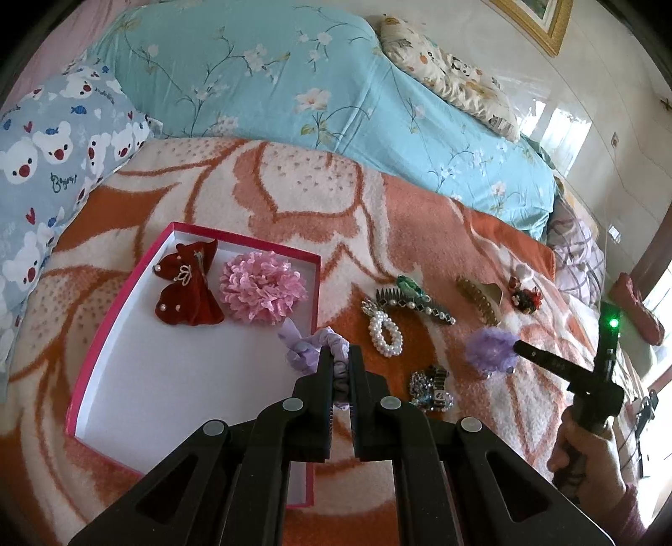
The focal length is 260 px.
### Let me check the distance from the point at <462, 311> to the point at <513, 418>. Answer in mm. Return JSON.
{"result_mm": 201}

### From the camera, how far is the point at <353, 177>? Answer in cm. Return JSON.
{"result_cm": 48.1}

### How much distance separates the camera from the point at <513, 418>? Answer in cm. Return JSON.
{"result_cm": 26.2}

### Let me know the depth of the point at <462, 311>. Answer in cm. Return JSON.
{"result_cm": 40.6}

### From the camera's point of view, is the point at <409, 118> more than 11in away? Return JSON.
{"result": true}

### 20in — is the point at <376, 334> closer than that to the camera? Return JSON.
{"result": true}

